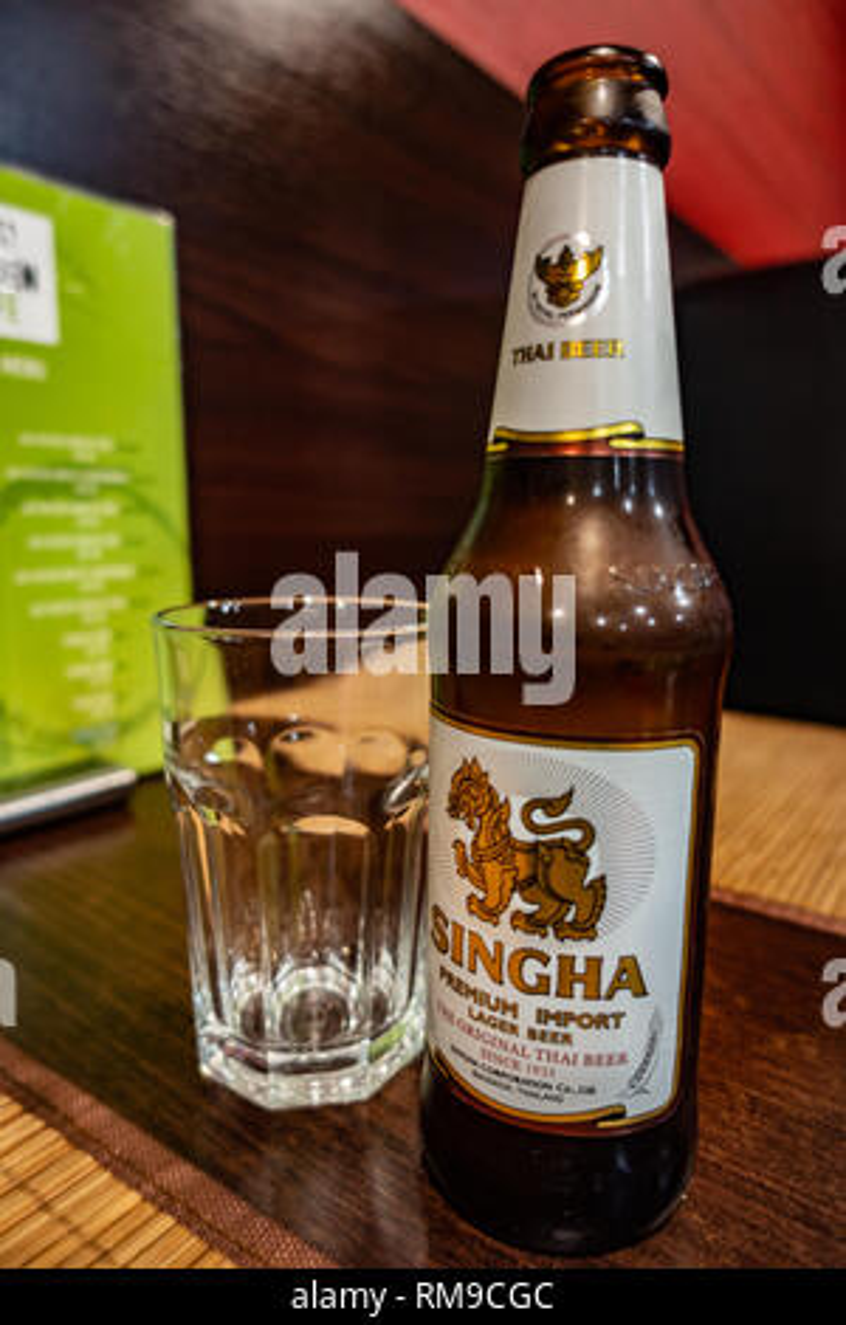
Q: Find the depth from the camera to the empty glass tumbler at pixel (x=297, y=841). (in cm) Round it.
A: I'd estimate 28 cm.
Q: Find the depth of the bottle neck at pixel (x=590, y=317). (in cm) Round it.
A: I'd estimate 23 cm.
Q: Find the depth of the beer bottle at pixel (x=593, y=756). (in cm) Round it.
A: I'd estimate 21 cm.
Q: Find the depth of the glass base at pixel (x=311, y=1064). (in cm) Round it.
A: I'd estimate 26 cm.
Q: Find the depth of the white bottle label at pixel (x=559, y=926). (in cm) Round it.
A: I'd estimate 22 cm.
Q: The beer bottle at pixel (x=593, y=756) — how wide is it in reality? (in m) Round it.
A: 0.06 m or so.
